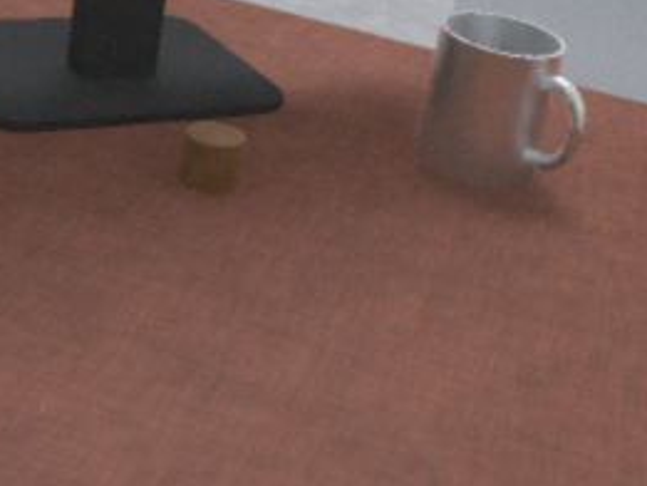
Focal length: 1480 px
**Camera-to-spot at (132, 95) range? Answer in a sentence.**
It's 98.0 cm away.

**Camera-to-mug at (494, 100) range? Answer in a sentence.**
It's 94.8 cm away.

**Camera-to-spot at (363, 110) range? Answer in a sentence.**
It's 105.7 cm away.

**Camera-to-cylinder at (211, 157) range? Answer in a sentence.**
It's 87.9 cm away.

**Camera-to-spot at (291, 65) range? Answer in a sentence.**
It's 111.2 cm away.

